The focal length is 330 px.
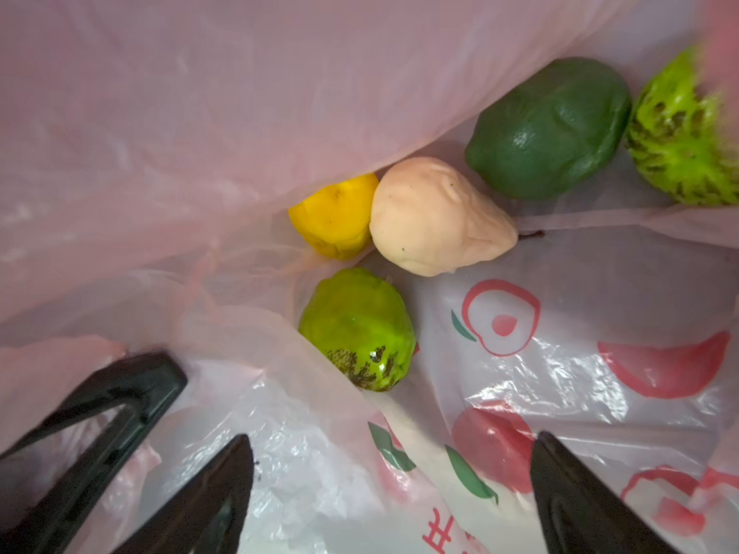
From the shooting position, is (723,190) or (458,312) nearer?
(723,190)

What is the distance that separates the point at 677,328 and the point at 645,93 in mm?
117

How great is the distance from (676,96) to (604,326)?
11.4cm

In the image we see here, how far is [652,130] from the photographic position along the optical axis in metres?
0.141

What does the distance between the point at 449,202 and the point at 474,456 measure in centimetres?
15.4

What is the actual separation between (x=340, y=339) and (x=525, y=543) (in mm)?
161

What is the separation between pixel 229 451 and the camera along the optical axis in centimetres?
8.7

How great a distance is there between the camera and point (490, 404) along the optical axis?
0.699ft

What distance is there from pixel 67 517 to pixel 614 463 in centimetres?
24.2

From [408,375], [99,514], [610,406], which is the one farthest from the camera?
[408,375]

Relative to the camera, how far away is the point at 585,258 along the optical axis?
0.633 feet

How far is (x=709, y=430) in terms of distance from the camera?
0.162m

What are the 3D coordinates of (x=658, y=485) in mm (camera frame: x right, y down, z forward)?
(153, 103, 167)

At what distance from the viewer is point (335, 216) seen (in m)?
0.214

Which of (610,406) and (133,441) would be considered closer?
(133,441)

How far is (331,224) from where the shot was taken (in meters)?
0.217

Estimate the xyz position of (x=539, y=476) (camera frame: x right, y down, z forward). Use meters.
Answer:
(0.047, 0.051, 0.089)

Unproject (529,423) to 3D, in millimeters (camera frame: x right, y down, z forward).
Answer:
(100, 85, 201)

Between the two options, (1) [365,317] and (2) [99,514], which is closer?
(2) [99,514]

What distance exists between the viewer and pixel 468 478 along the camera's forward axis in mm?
213

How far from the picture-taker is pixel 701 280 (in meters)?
0.166

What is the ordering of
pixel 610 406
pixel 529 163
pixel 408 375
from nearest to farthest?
pixel 529 163 < pixel 610 406 < pixel 408 375

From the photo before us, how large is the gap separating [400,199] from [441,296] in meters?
0.080
